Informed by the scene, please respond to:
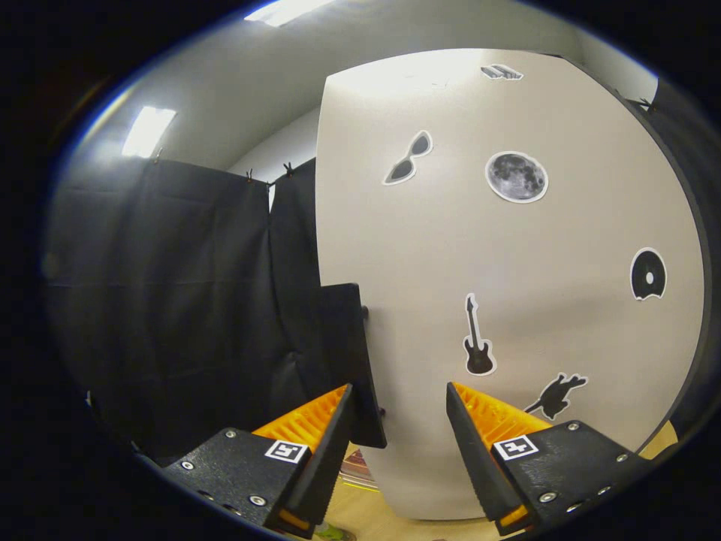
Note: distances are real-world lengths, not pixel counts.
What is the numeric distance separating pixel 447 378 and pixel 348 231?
0.135 m

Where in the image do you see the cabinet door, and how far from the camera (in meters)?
(515, 300), 0.109 meters

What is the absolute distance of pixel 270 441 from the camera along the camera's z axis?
0.065 meters

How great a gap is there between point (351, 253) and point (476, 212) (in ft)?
0.305

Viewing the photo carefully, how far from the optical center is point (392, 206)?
0.158m

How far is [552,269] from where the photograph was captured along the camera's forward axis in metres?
0.097

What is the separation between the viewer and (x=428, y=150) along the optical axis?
0.472 ft

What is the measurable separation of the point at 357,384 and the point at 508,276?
11.4 cm

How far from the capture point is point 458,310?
128 mm

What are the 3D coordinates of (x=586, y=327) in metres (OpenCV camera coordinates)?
(0.118, 0.035, 0.082)

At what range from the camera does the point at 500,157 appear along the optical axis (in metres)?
0.114

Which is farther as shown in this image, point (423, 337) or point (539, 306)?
point (423, 337)

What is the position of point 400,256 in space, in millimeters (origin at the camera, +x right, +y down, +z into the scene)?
(26, -10, 152)

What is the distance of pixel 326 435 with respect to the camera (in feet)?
0.262

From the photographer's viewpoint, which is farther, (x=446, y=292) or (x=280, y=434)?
(x=446, y=292)

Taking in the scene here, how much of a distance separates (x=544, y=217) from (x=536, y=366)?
95mm

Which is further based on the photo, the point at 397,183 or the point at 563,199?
the point at 397,183

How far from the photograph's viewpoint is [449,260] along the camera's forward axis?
13.3cm
